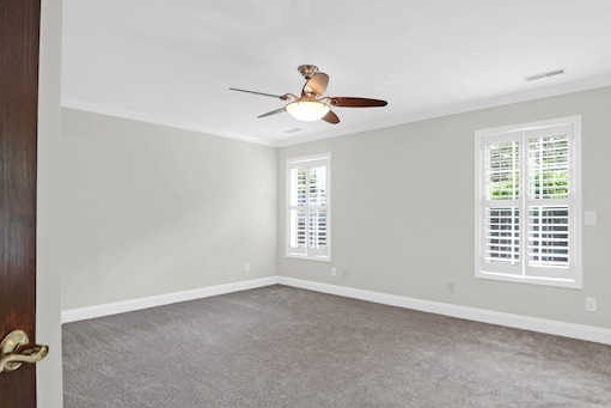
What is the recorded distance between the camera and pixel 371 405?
246 centimetres

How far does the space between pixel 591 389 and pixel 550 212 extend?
1.87 meters

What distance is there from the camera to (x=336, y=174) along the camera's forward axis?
604 centimetres

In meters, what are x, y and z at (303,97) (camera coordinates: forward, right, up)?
(3.32, -0.01, 0.88)

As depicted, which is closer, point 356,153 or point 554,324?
point 554,324

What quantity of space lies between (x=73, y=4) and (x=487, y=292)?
4.52m

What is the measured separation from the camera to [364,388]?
2.71m

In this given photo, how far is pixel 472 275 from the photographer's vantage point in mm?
4470

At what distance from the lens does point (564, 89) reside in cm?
386

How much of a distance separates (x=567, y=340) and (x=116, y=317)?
15.9 ft

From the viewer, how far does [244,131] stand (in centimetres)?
606

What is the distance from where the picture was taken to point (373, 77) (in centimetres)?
378

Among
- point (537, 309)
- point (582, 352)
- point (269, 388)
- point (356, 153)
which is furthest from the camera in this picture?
point (356, 153)

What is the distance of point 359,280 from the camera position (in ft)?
18.6

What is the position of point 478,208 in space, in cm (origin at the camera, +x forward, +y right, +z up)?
(445, 200, -6)

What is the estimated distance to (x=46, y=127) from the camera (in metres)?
1.06

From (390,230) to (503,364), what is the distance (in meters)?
2.44

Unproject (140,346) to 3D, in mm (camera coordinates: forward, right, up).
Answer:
(3697, -1509, -1310)

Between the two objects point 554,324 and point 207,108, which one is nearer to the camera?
point 554,324

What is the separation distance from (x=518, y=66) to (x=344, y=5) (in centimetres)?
187

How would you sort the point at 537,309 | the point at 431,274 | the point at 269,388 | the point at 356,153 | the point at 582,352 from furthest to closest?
1. the point at 356,153
2. the point at 431,274
3. the point at 537,309
4. the point at 582,352
5. the point at 269,388

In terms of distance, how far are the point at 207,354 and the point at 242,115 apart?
300 cm
